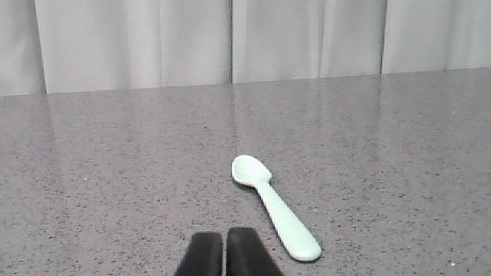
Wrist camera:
What's the left-right separation from the fingertips to the small pale spoon at [249, 173] in metres? Just the number. Count left as positive. -0.031
Quick check: fingertips to the small pale spoon at [249, 173], along the approach axis, how far in metres? Just the number. 0.315
